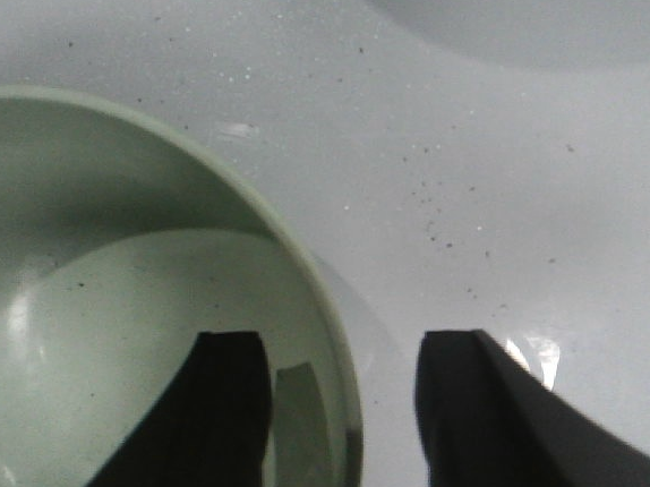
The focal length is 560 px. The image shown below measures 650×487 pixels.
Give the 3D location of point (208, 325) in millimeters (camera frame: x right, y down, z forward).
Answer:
(-34, 24, 167)

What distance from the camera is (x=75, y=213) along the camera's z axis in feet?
0.523

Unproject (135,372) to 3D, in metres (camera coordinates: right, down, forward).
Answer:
(-0.057, 0.039, 0.171)

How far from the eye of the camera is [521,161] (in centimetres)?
15.7

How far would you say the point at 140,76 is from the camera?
16.7 centimetres

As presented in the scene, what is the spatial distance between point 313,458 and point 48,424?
0.081 meters

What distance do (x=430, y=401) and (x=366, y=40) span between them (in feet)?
0.343

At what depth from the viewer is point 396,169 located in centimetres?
16.1

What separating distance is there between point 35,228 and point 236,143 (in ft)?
0.202

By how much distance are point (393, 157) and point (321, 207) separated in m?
0.026

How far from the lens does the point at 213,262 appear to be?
0.538 ft

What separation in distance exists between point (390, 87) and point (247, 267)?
2.60 inches

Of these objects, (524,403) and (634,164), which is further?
(634,164)

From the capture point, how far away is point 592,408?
0.164 m

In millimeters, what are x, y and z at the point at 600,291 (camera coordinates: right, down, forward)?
(78, 14, 159)

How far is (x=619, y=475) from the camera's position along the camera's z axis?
0.069 meters

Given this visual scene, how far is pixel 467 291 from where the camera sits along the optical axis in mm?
164

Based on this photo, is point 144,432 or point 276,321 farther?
point 276,321

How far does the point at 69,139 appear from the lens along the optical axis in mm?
134

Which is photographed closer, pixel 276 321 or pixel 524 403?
pixel 524 403
